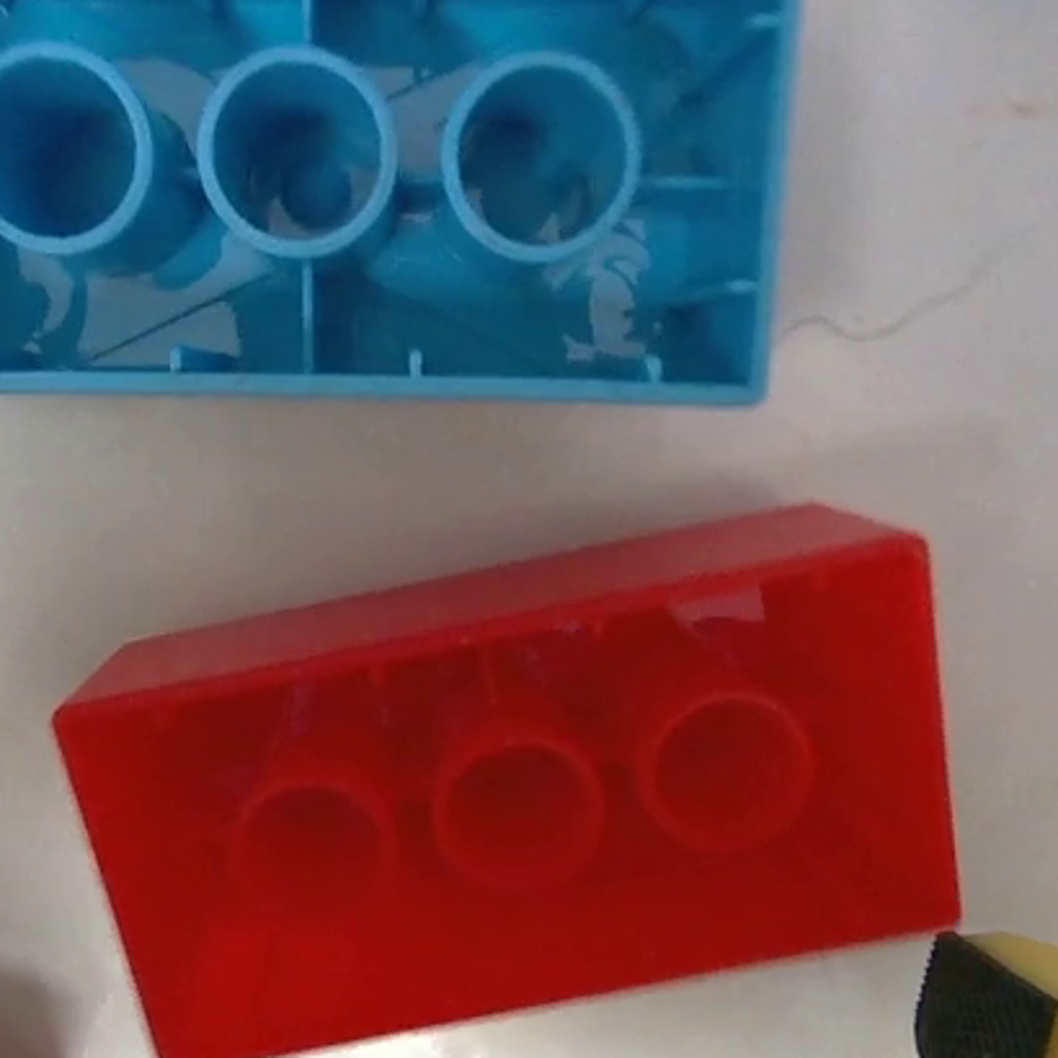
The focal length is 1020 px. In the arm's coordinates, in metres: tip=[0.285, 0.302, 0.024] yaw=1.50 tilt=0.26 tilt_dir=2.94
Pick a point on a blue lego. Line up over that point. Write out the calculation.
Blue lego: at (290, 187)
Where the gripper would land: (427, 974)
Gap right in the image ≈ -0.011 m
Gap up in the image ≈ 0.068 m
Image right, in the arm's axes = (cos(yaw), sin(yaw)) = (cos(1.50), sin(1.50)) = (0.071, 0.997)
Image up, in the arm's axes = (-sin(yaw), cos(yaw)) = (-0.997, 0.071)
Move = gap right × image right + gap up × image up = -0.011 × (0.071, 0.997) + 0.068 × (-0.997, 0.071) = (-0.069, -0.006) m
New position = tip + move = (0.285, 0.302) + (-0.069, -0.006) = (0.216, 0.296) m
Length of the move = √((-0.069)² + (-0.006)²) = 0.069 m
Lined up already (within 0.02 m)? 0.069 ≥ 0.02, so no
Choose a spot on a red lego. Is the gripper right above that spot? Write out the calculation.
Red lego: at (509, 819)
Where the gripper would land: (427, 974)
Gap right in the image ≈ 0.006 m
Gap up in the image ≈ 0.020 m
Image right, in the arm's axes = (cos(yaw), sin(yaw)) = (cos(1.50), sin(1.50)) = (0.071, 0.997)
Image up, in the arm's axes = (-sin(yaw), cos(yaw)) = (-0.997, 0.071)
Move = gap right × image right + gap up × image up = 0.006 × (0.071, 0.997) + 0.020 × (-0.997, 0.071) = (-0.020, 0.007) m
New position = tip + move = (0.285, 0.302) + (-0.020, 0.007) = (0.265, 0.309) m
Length of the move = √((-0.020)² + 0.007²) = 0.021 m
Lined up (within 0.02 m)? 0.021 ≥ 0.02, so no
